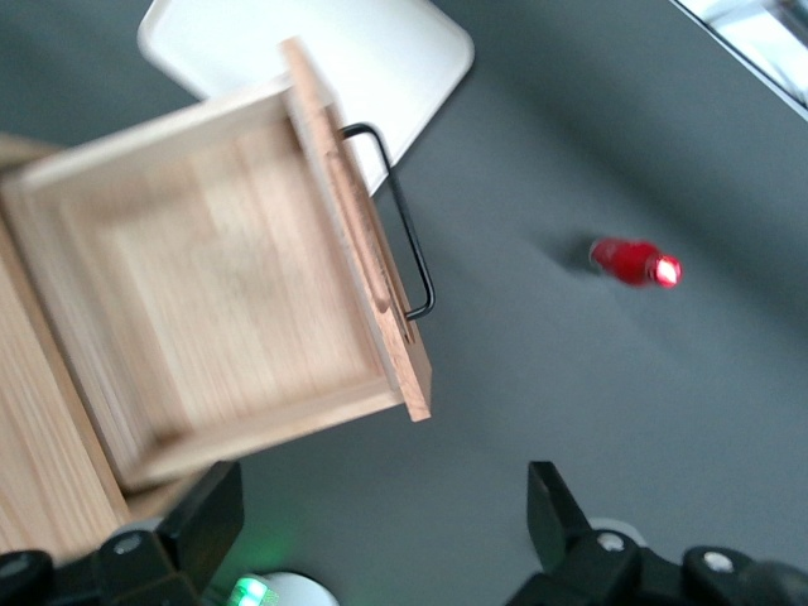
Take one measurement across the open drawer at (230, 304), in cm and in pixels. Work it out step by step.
True size ≈ 29.6 cm
Endpoints: (153, 120), (288, 440)
Size in the image = √((288 − 153)² + (440 − 120)²) = 347 px
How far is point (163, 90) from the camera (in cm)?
66.0
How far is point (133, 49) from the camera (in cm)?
65.5
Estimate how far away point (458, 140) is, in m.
0.638
